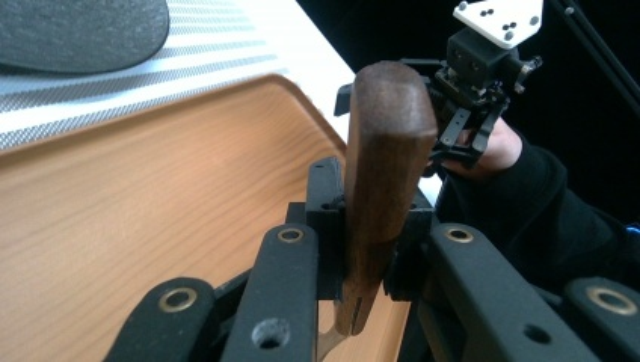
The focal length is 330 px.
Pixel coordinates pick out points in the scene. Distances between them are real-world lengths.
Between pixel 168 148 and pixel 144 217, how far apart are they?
0.191ft

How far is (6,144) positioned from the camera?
17.1 centimetres

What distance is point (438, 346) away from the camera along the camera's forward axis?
71 mm

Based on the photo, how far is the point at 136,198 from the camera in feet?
0.653

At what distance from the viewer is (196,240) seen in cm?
21.1

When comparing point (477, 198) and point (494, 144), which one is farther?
point (477, 198)

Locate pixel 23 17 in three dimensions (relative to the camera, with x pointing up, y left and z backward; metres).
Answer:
(0.102, 0.184, -0.202)

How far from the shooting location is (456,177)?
1.057 feet

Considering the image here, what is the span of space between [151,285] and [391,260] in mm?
153

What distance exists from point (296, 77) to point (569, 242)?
35.5cm

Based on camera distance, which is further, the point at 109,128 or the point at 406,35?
the point at 406,35

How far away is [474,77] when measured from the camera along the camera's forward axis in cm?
25.1

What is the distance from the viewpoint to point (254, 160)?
28.5 centimetres

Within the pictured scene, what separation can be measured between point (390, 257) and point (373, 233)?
13 millimetres

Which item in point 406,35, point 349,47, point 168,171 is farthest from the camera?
point 349,47

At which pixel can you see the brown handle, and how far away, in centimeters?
(385,174), 5.9 centimeters

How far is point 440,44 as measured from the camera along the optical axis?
3.304 ft

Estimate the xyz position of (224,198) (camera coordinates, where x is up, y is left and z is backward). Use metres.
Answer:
(-0.013, 0.071, -0.243)
